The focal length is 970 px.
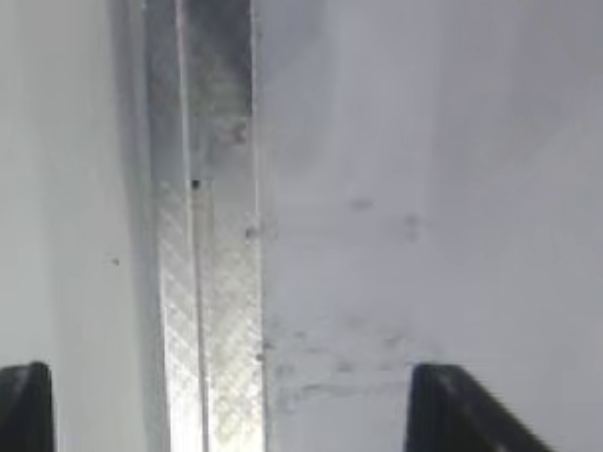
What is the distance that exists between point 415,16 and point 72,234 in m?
0.062

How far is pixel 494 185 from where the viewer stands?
158 mm

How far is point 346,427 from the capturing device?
0.170 m

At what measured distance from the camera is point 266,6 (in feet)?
0.446

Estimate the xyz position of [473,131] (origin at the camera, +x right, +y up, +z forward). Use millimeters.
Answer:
(26, 15, 153)

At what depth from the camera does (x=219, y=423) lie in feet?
0.535

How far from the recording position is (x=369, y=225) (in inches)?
6.10

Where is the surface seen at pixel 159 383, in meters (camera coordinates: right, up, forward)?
(-0.024, -0.026, 0.163)

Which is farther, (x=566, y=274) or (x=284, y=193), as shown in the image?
(x=566, y=274)

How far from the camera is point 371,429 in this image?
0.564ft

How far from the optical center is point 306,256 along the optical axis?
15.4 centimetres

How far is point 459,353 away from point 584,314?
23 millimetres

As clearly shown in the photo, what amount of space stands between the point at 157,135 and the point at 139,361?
0.042 m

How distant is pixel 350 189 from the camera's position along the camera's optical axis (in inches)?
5.96

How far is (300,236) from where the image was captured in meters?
0.153

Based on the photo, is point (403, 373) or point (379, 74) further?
point (403, 373)

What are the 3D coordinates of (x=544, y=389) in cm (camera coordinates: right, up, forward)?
(4.2, -2.9, 17.8)

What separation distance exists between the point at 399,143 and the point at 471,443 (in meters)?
0.062

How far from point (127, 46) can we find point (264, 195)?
0.030 meters

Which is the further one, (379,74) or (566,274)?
(566,274)
